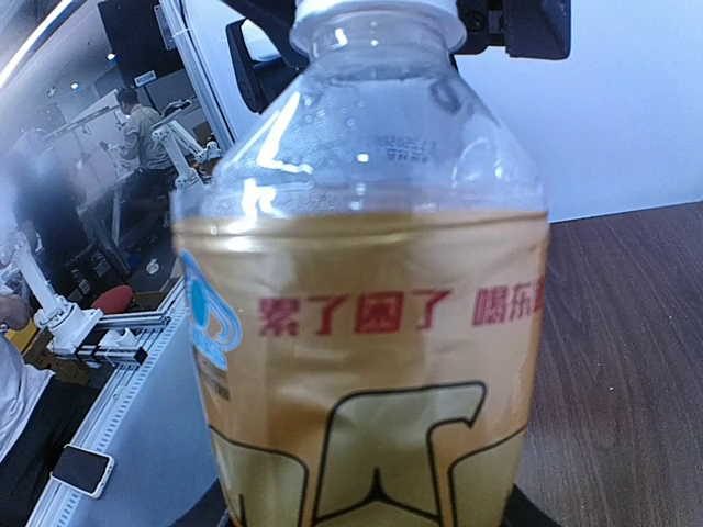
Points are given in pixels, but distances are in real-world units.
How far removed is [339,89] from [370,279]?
36mm

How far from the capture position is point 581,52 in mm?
484

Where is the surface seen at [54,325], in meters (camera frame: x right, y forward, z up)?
(-0.770, 0.722, -0.163)

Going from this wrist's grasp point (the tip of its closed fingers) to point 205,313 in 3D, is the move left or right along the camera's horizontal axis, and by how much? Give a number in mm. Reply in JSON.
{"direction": "left", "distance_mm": 26}

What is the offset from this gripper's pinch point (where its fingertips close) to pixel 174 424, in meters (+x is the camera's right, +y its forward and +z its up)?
(-0.291, 0.411, -0.203)

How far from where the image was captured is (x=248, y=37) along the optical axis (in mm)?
360

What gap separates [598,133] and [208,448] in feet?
2.712

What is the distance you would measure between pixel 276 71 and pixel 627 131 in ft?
2.022

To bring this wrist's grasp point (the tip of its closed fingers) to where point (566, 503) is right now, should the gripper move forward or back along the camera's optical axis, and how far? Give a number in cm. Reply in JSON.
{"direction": "forward", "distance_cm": 17.9}

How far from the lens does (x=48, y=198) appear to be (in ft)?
7.530

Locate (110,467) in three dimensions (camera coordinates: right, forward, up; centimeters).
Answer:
(-39.5, 44.2, -32.9)

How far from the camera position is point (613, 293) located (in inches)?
17.87

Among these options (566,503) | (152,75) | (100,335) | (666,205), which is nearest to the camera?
(566,503)

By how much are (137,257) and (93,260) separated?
547 millimetres

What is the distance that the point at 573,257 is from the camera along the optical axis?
54.2cm

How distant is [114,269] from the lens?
2748 millimetres

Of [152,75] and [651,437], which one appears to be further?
[152,75]

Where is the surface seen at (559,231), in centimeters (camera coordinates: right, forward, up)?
(36.8, 60.9, 5.5)

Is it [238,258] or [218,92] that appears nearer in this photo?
[238,258]

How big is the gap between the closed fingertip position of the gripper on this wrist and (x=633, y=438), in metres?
0.378

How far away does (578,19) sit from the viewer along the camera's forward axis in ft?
1.482

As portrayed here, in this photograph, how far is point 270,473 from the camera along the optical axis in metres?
0.054

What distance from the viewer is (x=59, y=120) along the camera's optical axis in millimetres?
3067

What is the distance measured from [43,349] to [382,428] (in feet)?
4.016

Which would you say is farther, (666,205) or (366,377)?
(666,205)

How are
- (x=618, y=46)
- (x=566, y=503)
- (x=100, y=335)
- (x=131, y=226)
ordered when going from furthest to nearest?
(x=131, y=226)
(x=100, y=335)
(x=618, y=46)
(x=566, y=503)

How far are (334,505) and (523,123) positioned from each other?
2.195 feet
